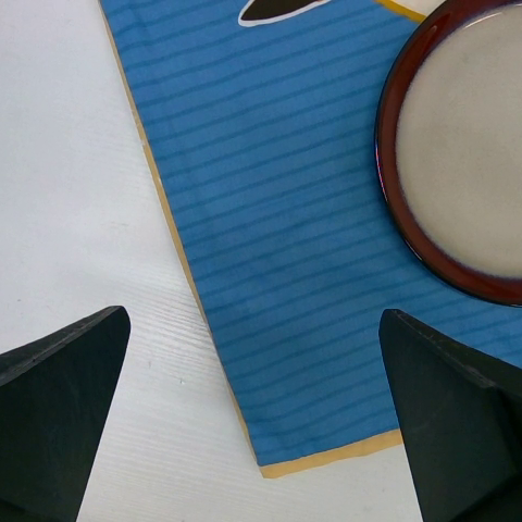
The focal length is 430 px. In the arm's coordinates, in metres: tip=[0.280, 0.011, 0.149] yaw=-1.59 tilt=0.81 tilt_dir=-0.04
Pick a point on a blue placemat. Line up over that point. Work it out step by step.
Blue placemat: at (258, 114)
Where the gripper would land: (257, 279)
Error right in the image ~ 0.000 m
Error up in the image ~ 0.106 m
Image right, in the arm's axes = (cos(yaw), sin(yaw)) = (cos(-1.59), sin(-1.59)) = (-0.019, -1.000)
Image up, in the arm's axes = (-sin(yaw), cos(yaw)) = (1.000, -0.019)
Move = error right * image right + error up * image up = 0.000 * (-0.019, -1.000) + 0.106 * (1.000, -0.019) = (0.106, -0.002) m
Goal = tip + move = (0.280, 0.011) + (0.106, -0.002) = (0.386, 0.009) m
Distance to move = sqrt(0.106**2 + (-0.002)**2) = 0.106 m
Lined up before the move (within 0.02 m)? 0.106 >= 0.02, so no
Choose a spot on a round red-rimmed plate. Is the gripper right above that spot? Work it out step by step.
Round red-rimmed plate: at (499, 122)
Where the gripper would land: (257, 279)
Error right in the image ~ 0.153 m
Error up in the image ~ 0.102 m
Image right, in the arm's axes = (cos(yaw), sin(yaw)) = (cos(-1.59), sin(-1.59)) = (-0.019, -1.000)
Image up, in the arm's axes = (-sin(yaw), cos(yaw)) = (1.000, -0.019)
Move = error right * image right + error up * image up = 0.153 * (-0.019, -1.000) + 0.102 * (1.000, -0.019) = (0.099, -0.155) m
Goal = tip + move = (0.280, 0.011) + (0.099, -0.155) = (0.379, -0.144) m
Distance to move = sqrt(0.099**2 + (-0.155)**2) = 0.184 m
Lined up (within 0.02 m)? 0.184 >= 0.02, so no
